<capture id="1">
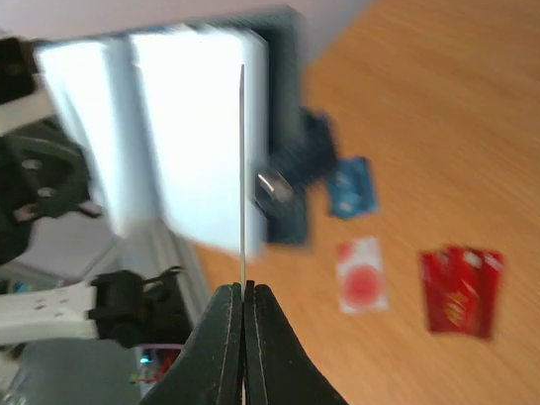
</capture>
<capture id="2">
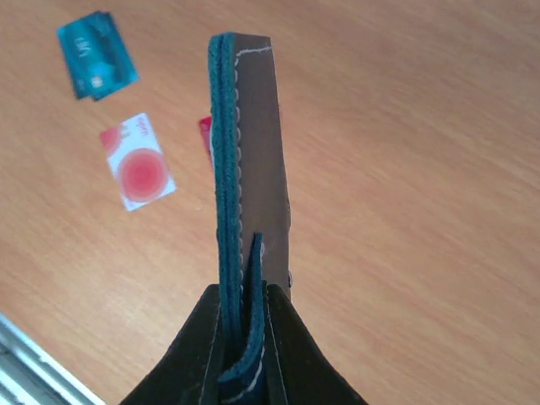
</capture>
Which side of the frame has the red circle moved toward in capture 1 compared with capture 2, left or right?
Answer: Right.
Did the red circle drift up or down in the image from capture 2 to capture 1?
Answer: Down.
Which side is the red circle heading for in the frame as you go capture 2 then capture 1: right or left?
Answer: Right.
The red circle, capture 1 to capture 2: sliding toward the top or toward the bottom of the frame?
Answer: Toward the top.
